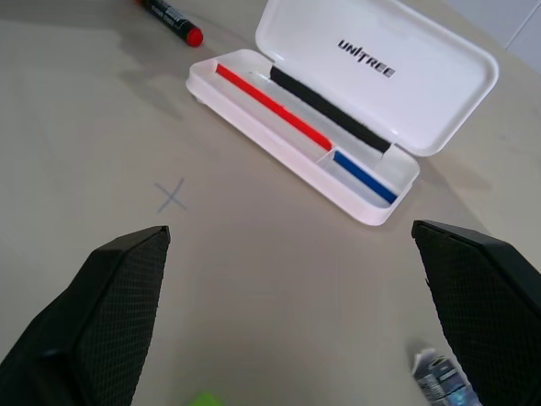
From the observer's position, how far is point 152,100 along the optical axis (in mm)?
289

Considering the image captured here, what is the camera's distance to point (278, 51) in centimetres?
33.3

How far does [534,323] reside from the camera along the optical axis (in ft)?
0.195

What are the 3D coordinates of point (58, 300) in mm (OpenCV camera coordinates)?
(-39, 18, 65)

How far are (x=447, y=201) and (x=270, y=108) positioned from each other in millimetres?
174

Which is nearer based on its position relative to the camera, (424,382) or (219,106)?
(424,382)

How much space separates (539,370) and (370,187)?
0.236 meters

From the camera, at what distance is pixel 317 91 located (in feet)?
1.079

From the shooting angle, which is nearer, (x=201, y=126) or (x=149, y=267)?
(x=149, y=267)

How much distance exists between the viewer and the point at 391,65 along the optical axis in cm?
28.5

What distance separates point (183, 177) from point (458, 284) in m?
0.200

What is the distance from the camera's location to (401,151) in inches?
12.59

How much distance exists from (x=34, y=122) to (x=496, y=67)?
0.312m

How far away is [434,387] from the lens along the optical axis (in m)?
0.189

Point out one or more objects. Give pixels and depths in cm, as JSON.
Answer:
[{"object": "red marker", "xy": [164, 14], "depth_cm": 35.6}]

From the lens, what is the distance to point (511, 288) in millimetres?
65

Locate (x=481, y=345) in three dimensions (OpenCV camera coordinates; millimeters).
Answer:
(43, 29, 73)

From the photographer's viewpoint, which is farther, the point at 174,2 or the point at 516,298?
the point at 174,2
